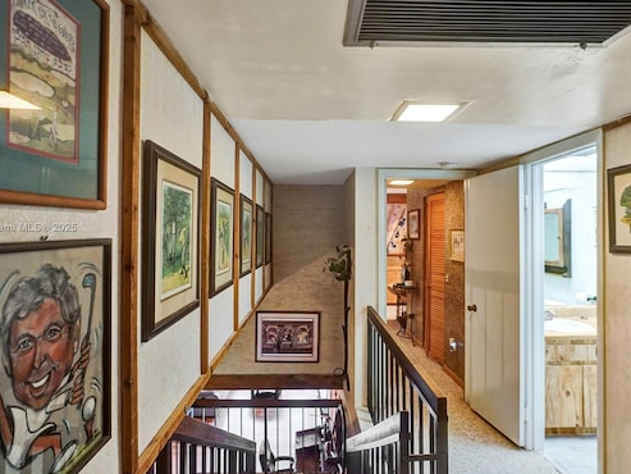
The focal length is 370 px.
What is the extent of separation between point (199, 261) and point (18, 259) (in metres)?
0.95

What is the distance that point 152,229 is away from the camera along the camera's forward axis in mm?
1025

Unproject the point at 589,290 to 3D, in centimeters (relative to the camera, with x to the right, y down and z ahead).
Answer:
(285, 55, 378)

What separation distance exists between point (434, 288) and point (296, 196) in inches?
87.3

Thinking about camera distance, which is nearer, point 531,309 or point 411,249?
point 531,309

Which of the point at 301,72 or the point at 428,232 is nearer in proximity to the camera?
the point at 301,72

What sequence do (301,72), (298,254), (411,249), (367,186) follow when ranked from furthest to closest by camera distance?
(411,249) > (298,254) > (367,186) > (301,72)

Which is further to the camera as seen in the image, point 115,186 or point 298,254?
point 298,254

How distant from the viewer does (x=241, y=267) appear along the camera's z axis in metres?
2.51

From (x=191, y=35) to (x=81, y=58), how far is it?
47cm

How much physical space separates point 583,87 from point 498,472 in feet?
8.45

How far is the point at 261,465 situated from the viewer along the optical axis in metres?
4.86

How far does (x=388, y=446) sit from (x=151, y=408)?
123 cm

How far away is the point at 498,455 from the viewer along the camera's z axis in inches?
111

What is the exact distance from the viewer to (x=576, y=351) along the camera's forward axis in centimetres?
308

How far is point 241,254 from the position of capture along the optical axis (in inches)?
97.5

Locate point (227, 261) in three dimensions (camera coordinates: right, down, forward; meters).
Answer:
(-0.49, 0.14, 2.06)

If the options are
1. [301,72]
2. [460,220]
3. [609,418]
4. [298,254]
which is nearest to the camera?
[301,72]

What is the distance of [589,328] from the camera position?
3.30m

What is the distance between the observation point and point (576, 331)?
3213mm

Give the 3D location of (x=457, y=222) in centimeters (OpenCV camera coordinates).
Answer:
(162, -17, 416)

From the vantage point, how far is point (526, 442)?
9.35 ft

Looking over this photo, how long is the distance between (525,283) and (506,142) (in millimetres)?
1106
